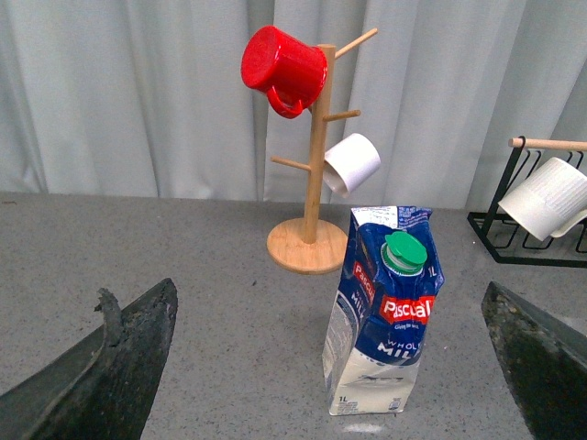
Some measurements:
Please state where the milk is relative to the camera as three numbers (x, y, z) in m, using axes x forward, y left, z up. [0.265, -0.064, -0.063]
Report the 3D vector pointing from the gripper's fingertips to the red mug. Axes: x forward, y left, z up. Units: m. [0.266, 0.020, 0.181]
